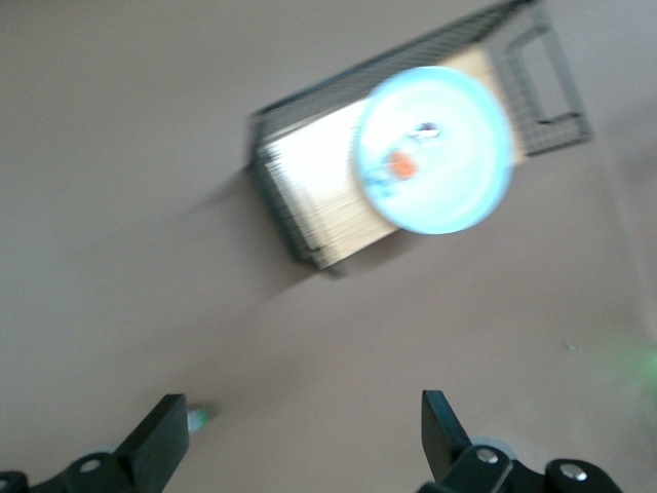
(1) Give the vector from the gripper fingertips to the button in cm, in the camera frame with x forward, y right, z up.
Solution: [26.8, 8.8, 15.6]
